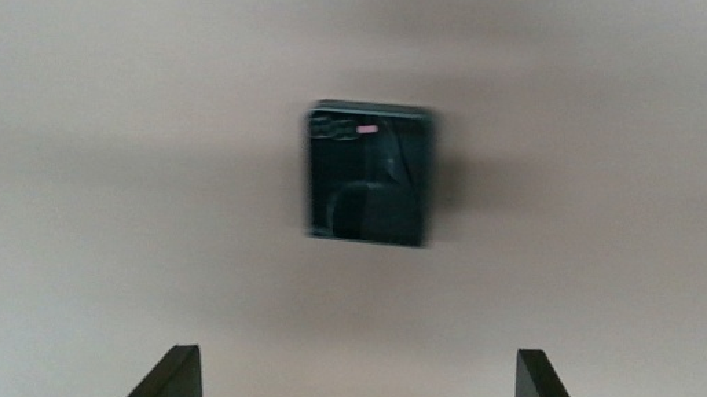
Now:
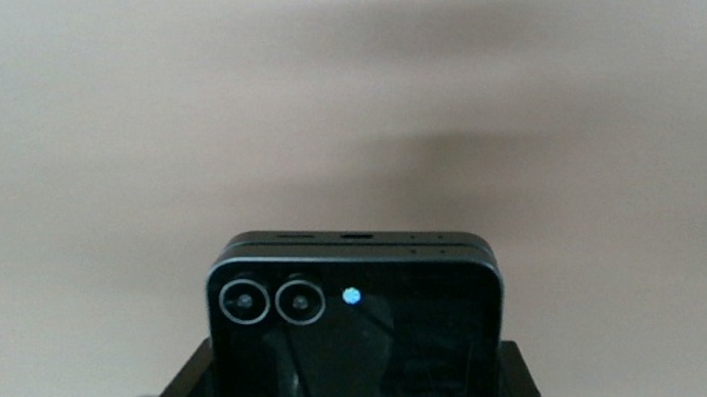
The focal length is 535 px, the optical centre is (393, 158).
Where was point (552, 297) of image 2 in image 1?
[443, 275]
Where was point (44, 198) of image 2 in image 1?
out of view
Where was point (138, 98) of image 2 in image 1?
[81, 48]
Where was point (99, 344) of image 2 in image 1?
[26, 272]
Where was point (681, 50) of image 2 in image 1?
[572, 71]
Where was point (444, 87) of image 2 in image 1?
[363, 76]
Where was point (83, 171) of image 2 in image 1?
[22, 109]
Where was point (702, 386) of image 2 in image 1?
[565, 368]
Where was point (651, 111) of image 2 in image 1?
[541, 122]
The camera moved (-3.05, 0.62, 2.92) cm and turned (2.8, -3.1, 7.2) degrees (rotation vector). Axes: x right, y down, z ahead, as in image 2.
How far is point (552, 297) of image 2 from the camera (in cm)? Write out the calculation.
Same point in image 1: (443, 275)
Lens distortion: small
Corrected for the turn = (443, 275) rotated by (-2.8, 3.1, -7.2) degrees = (489, 294)
Parallax in x = 489 − 552 = -63 px
Pixels from centre = 489 − 393 = 96 px
Depth = (focal length × move right − pixels from centre × move ahead) / parallax = (535 × (-3.05) − 96 × 2.92) / (-63) = (-1631.75 − 280.32) / (-63) = -1912.07 / (-63) = 30.4 cm
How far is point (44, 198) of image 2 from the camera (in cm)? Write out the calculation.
Same point in image 1: out of view, so can't triangulate
Estimated depth ≈ 31.7 cm
